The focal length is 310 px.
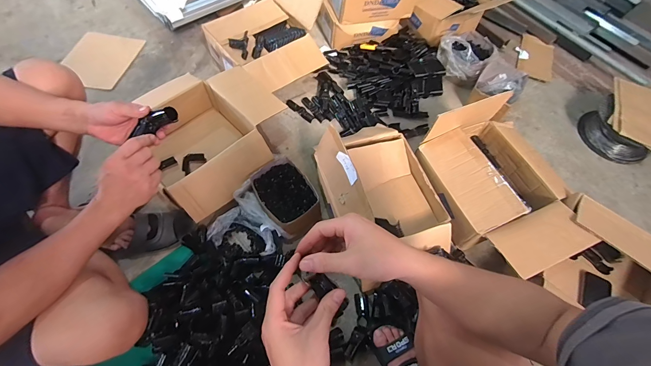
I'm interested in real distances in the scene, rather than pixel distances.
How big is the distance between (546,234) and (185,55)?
1.391 metres

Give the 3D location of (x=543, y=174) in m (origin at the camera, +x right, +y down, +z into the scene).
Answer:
(0.634, -0.026, 0.901)

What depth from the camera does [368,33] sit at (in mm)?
1262

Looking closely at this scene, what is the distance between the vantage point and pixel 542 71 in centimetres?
130.5

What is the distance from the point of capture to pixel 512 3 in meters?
1.436

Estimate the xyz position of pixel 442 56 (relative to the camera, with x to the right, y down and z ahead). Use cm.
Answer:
(45.7, -49.3, 120.3)

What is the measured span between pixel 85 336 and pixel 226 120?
76.7cm

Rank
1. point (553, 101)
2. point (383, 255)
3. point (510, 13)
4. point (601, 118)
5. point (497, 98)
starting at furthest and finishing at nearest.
point (510, 13) → point (553, 101) → point (601, 118) → point (497, 98) → point (383, 255)

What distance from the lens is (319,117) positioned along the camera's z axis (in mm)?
1134

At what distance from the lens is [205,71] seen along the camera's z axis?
47.96 inches

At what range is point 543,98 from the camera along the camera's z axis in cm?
122.6

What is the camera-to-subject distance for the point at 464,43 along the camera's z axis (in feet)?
3.719

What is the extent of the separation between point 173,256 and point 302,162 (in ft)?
1.588

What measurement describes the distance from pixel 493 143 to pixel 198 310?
97.3 centimetres

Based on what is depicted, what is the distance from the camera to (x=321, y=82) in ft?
3.950

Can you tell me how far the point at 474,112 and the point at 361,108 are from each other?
372 mm

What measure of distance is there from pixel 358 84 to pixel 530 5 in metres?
0.955

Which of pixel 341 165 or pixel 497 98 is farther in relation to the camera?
pixel 497 98

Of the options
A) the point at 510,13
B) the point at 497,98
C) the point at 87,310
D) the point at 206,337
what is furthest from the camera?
the point at 510,13

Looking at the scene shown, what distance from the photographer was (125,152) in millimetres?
526

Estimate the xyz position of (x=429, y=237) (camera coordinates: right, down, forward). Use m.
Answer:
(0.271, 0.143, 0.804)

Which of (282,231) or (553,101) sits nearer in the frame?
(282,231)

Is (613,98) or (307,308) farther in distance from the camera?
(613,98)
